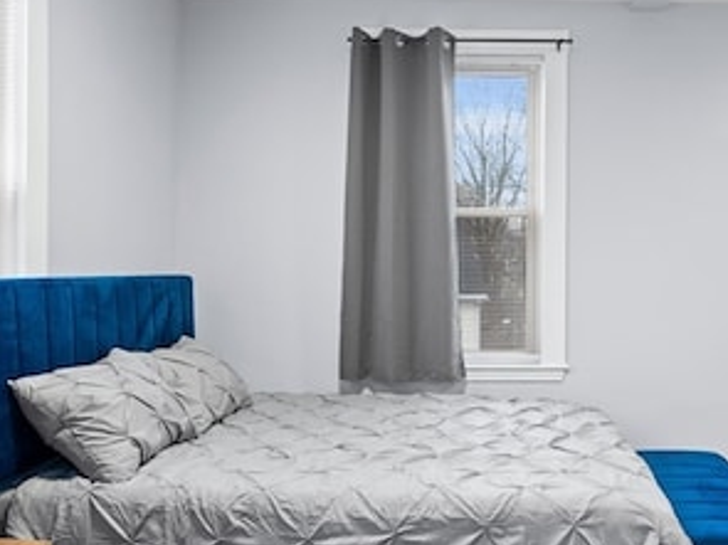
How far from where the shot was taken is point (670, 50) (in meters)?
3.68

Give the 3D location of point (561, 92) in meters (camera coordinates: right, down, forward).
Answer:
(0.99, -0.90, 3.71)

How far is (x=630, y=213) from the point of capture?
3.71 m

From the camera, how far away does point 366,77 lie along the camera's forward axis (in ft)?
12.3

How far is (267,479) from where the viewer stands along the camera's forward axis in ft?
7.34

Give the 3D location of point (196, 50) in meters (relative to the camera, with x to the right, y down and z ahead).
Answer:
(-0.82, -1.11, 3.97)

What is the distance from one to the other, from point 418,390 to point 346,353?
1.34 ft

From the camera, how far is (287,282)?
3.92m

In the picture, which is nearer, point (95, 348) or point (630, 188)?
point (95, 348)

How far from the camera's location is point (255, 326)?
394 centimetres

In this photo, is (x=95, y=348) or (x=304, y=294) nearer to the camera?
(x=95, y=348)

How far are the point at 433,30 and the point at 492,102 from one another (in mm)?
484

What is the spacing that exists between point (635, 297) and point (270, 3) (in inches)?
92.6

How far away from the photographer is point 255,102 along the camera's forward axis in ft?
12.9

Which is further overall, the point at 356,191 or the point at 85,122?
the point at 356,191

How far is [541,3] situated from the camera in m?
3.74

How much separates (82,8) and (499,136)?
76.2 inches

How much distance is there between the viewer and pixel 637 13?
146 inches

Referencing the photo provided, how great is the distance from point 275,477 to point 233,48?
2434 mm

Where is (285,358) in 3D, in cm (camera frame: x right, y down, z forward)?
(-38, 43, 392)

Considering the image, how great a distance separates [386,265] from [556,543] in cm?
186
